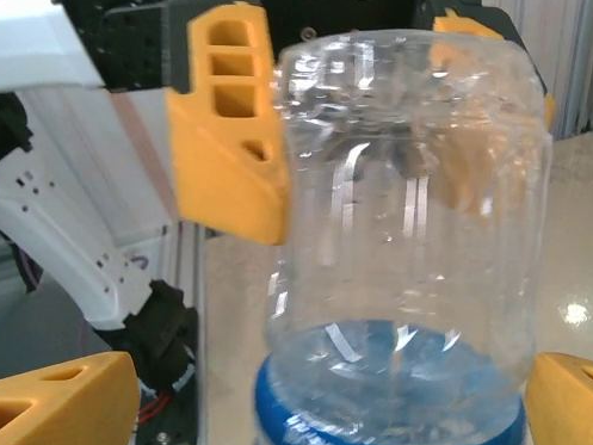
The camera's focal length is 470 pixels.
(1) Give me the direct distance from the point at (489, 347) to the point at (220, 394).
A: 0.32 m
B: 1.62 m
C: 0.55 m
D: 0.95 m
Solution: C
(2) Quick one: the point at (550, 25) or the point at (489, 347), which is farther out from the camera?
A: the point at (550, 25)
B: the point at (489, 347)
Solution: A
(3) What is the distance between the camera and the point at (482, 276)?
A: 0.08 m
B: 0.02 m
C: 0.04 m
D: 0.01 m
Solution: A
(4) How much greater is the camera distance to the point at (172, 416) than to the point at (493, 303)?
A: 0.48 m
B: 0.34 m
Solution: A
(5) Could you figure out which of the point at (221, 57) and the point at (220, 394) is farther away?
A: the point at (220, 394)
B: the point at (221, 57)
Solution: A
